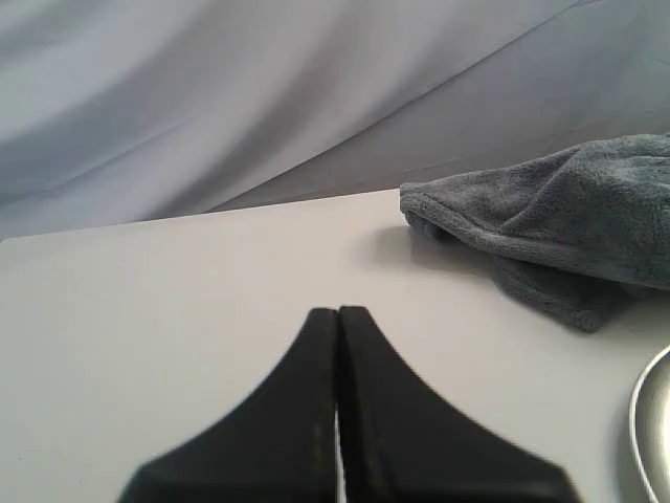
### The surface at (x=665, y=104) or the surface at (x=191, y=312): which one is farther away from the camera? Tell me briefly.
The surface at (x=665, y=104) is further.

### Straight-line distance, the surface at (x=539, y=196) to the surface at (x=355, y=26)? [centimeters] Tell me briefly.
My estimate is 66.9 cm.

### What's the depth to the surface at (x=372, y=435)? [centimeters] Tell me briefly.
I'd say 6.5 cm.

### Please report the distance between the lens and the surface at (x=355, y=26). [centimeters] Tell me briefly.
Depth: 100.5 cm.

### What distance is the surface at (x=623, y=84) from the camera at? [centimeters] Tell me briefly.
It's about 107.0 cm away.

